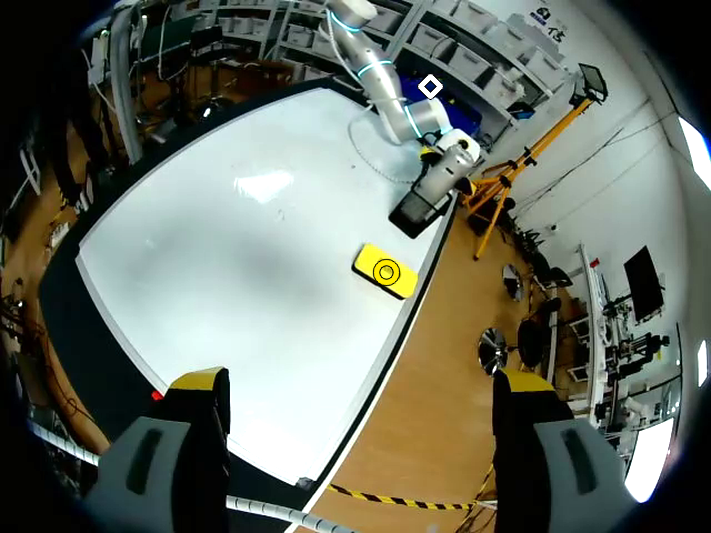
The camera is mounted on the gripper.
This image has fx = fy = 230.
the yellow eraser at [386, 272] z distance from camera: 0.4 m.
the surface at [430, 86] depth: 1.2 m.
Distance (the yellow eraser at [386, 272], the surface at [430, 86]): 1.7 m.
